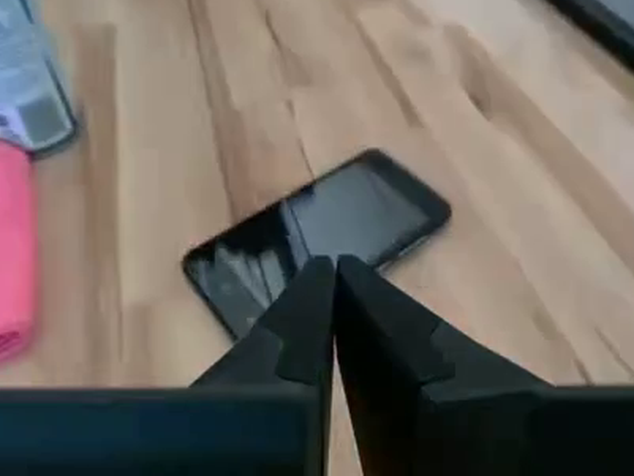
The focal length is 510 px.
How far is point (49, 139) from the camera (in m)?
0.35
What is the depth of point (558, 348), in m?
0.26
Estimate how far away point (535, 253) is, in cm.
29.6
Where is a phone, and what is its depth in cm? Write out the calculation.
Position in the image: (366, 212)
Edge pixels: (207, 303), (421, 182)
Size in pixels = √((421 − 207)² + (303 − 182)²) = 246 px
Actual size ≈ 15.2 cm
Distance = focal length × actual size / size in pixels = 510 × 15.2 / 246 = 31.5 cm
